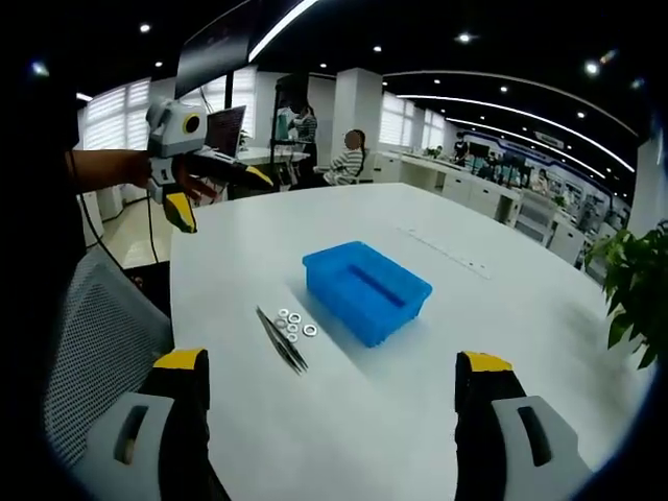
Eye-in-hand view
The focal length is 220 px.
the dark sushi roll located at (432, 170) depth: No dark sushi roll in view
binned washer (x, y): No binned washer visible
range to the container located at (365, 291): 14.1 inches
